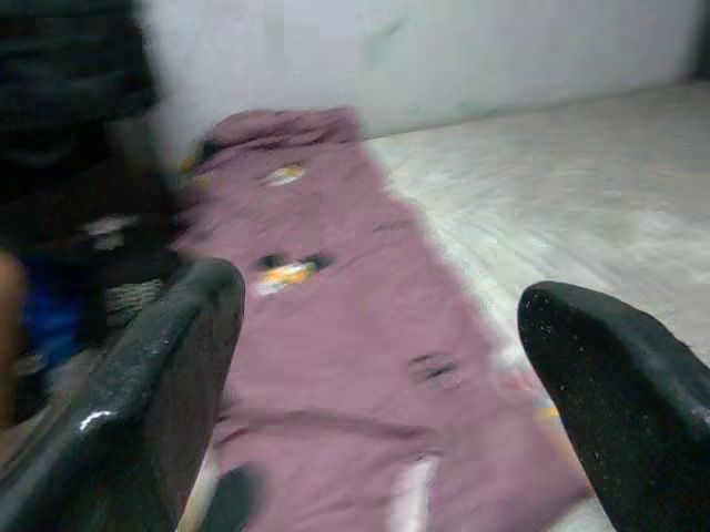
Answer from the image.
Prompt: whats closer to the camera the spot at (115, 214) or the spot at (269, 443)
Response: The spot at (269, 443)

Prompt: Find which of the spot at (430, 206) and the spot at (480, 476) lies farther from the camera.
Response: The spot at (430, 206)

Prompt: What distance is the spot at (271, 330) from the camera at? I need it in meters.
Response: 0.623 m

Prompt: is the spot at (399, 198) closer than 2 m to the camera
Reply YES or NO.
Response: YES

Prompt: the depth at the spot at (589, 446)? I need it in meters.
Response: 0.078 m

Prompt: What is the Euclidean distance between the spot at (399, 198) and the spot at (480, 476)? I need it in meters.
Response: 0.652 m

Prompt: So how far is the spot at (589, 446) from the spot at (269, 443)? I need it in meters.
Response: 0.427 m

